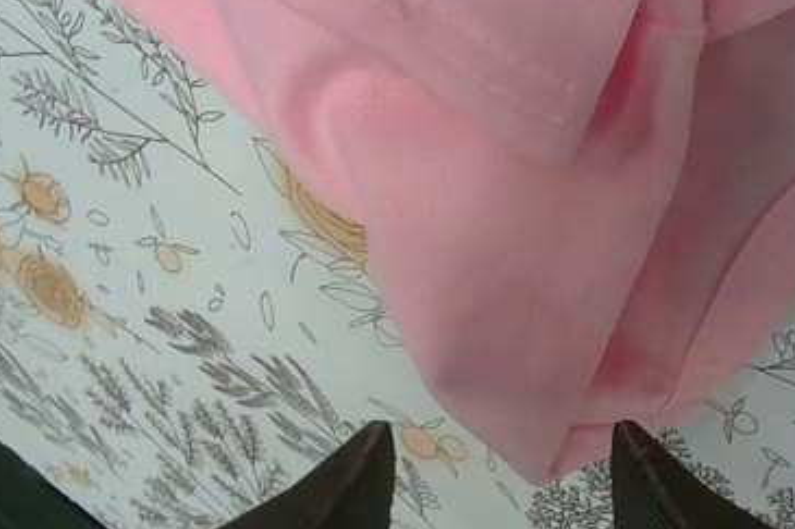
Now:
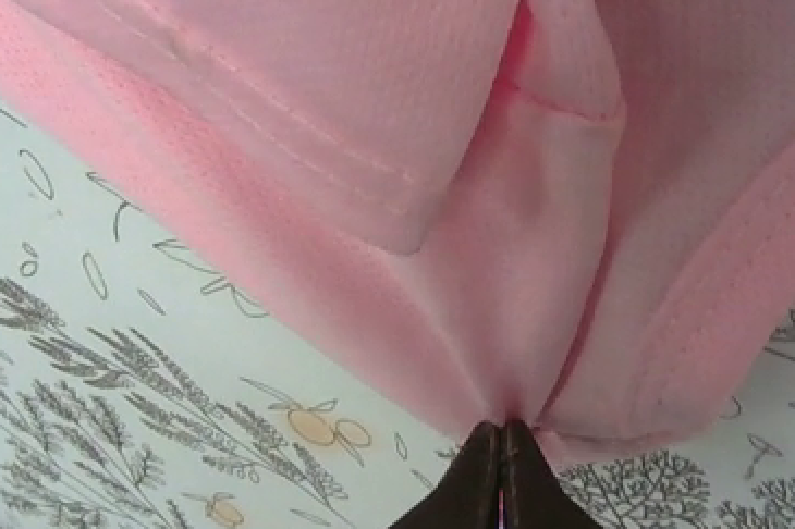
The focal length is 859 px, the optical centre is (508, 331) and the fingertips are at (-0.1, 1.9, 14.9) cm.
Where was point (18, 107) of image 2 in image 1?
[240, 179]
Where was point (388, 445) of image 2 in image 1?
[480, 458]
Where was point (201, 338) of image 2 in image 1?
[341, 365]
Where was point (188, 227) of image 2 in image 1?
[351, 268]
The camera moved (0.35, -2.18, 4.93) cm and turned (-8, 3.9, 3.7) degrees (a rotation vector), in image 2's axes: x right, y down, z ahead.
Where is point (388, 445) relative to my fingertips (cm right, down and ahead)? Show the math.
Same point in image 1: (480, 458)
Lens distortion: small
With the camera's turn undone = (480, 458) rotated by (8, -3.9, -3.7) degrees = (426, 341)
Disparity in y = 341 − 445 = -104 px
Pixels from centre = 341 − 331 = 10 px
Depth = (focal length × move down − pixels from centre × move ahead) / disparity = (859 × (-2.18) − 10 × 4.93) / (-104) = (-1872.62 − 49.3) / (-104) = -1921.92 / (-104) = 18.5 cm
Right of the camera = (x − centre x) × depth / focal length = (388 − 508) × 18.5 / 859 = -2.6 cm
Down from the camera = (y − centre y) × depth / focal length = (445 − 331) × 18.5 / 859 = 2.5 cm
Offset = (right, down, depth) − fingertips = (-2.6, 2.5, 18.5) − (-0.1, 1.9, 14.9) = (-2.5, 0.6, 3.6) cm
Would closing now pinch that exact spot? no
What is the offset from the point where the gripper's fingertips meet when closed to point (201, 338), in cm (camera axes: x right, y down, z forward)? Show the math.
Same point in image 1: (341, 365)
Lens distortion: small
With the camera's turn undone = (341, 365) rotated by (8, -3.9, -3.7) degrees = (277, 257)
Disparity in y = 257 − 338 = -81 px
Pixels from centre = 257 − 331 = -74 px
Depth = (focal length × move down − pixels from centre × move ahead) / disparity = (859 × (-2.18) − (-74) × 4.93) / (-81) = (-1872.62 − (-364.82)) / (-81) = -1507.8 / (-81) = 18.6 cm
Right of the camera = (x − centre x) × depth / focal length = (201 − 508) × 18.6 / 859 = -6.6 cm
Down from the camera = (y − centre y) × depth / focal length = (338 − 331) × 18.6 / 859 = 0.2 cm
Offset = (right, down, depth) − fingertips = (-6.6, 0.2, 18.6) − (-0.1, 1.9, 14.9) = (-6.5, -1.7, 3.7) cm
Would closing now pinch that exact spot? no
